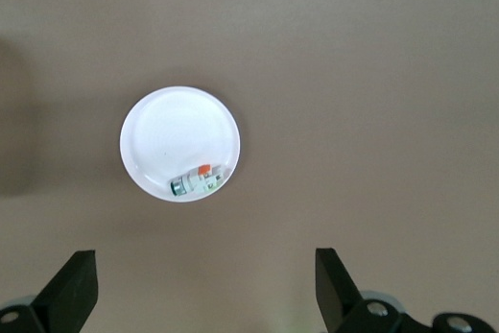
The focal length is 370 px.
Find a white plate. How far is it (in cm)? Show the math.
Location: (178, 130)
Endpoints: (120, 144), (239, 144)
Span in the image = 239 − 120 = 119 px
Real span ≈ 18.4 cm
Distance from the camera = focal length × real span ÷ span in the image = 370 × 18.4 ÷ 119 = 57.2 cm
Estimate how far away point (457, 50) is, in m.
0.573
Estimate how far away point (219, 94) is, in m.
0.576
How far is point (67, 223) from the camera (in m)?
0.613
